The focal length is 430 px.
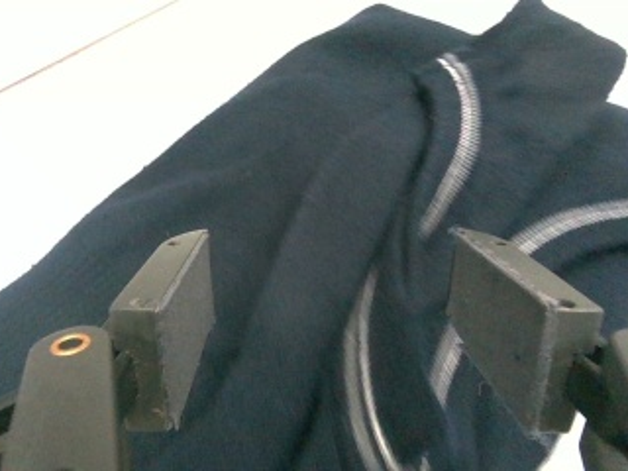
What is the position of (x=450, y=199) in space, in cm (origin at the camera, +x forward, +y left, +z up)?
(21.0, -6.6, 1.8)

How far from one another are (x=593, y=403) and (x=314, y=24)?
351mm

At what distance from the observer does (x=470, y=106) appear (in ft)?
0.77

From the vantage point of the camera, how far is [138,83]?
0.30 m

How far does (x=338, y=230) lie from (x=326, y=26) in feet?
0.74

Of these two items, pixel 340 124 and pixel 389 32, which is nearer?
pixel 340 124

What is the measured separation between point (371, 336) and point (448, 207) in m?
0.07

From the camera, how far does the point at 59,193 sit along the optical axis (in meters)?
0.24

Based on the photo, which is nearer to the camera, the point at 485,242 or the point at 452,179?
the point at 485,242

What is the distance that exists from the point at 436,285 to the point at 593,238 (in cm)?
8.3

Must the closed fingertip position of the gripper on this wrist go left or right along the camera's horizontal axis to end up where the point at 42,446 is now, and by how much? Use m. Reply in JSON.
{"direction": "left", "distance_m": 0.033}

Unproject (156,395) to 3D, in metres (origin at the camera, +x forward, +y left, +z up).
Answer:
(0.072, 0.027, -0.028)

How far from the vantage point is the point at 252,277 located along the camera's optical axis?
195 mm

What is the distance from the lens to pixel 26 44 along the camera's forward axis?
1.069ft

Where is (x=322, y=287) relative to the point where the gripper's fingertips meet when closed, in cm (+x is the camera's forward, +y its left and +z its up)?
(7.6, -0.1, -1.5)

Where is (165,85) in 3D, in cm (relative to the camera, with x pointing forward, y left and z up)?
(30.4, 10.8, 10.9)

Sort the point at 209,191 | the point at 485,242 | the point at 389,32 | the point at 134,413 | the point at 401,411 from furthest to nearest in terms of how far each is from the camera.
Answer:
the point at 389,32 > the point at 209,191 > the point at 401,411 > the point at 485,242 > the point at 134,413

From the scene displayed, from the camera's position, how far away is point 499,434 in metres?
0.17

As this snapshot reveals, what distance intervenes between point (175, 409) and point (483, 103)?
0.732 feet

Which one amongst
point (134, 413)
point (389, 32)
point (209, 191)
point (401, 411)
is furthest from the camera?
point (389, 32)

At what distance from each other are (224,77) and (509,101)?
7.56 inches

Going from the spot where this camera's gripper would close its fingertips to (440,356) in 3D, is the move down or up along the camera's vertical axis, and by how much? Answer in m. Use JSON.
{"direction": "down", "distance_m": 0.041}

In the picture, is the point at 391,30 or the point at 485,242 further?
the point at 391,30

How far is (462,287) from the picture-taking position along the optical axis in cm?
10.0

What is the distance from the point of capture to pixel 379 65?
27.0 cm

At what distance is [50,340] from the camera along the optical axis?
0.06 metres

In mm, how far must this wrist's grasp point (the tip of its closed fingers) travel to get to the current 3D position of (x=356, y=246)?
87
